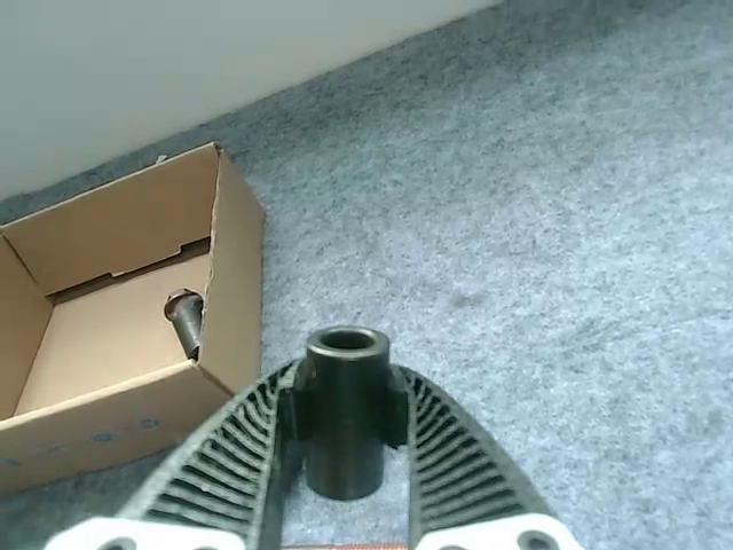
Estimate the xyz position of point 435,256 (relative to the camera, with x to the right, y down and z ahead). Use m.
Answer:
(0.028, -0.010, 0.260)

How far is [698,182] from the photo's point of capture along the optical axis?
0.23 m

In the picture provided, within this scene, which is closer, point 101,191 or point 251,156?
point 101,191

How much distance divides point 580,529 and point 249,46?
15.32 inches

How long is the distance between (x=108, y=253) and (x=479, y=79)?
0.26 meters

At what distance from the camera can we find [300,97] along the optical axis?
410 mm

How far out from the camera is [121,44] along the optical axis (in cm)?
39.1

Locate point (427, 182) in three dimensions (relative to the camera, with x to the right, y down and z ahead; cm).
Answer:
(2.8, -5.3, 29.6)

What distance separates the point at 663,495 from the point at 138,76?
1.432 ft

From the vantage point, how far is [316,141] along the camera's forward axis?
363 mm

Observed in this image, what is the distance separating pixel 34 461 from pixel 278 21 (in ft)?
1.08

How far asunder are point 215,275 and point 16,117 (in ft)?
1.02

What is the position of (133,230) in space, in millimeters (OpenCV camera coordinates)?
(-148, -27, 312)

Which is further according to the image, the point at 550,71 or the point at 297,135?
the point at 297,135

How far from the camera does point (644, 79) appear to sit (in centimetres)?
29.0

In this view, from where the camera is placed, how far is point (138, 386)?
0.20 metres

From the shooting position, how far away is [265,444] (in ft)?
0.30

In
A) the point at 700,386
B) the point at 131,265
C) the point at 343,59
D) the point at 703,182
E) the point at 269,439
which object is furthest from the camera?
the point at 343,59

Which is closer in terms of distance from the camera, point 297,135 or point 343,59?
point 297,135

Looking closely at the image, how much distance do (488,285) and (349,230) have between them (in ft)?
0.30

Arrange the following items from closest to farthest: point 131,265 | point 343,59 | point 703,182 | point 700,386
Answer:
point 700,386
point 703,182
point 131,265
point 343,59

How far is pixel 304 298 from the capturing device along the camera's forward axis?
272 mm

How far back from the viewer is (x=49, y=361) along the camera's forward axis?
11.96 inches
